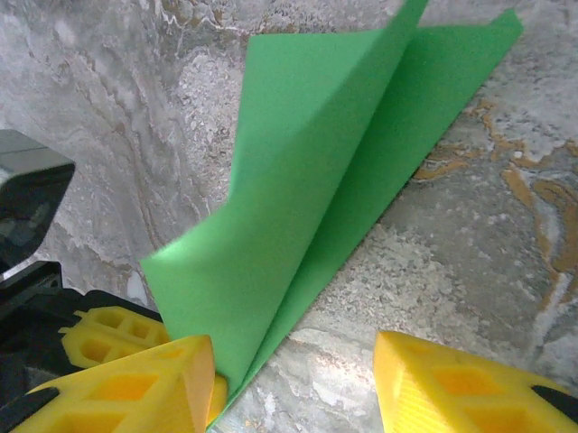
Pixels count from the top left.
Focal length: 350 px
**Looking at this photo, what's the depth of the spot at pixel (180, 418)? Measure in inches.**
2.7 inches

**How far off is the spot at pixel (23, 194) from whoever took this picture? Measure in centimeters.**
11.0 centimeters

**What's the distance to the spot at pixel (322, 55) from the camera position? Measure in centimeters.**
11.4 centimeters

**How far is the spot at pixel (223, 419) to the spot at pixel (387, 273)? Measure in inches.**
4.4 inches

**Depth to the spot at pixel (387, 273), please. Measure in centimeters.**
10.8 centimeters

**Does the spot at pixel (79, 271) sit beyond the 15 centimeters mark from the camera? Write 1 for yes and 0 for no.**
1

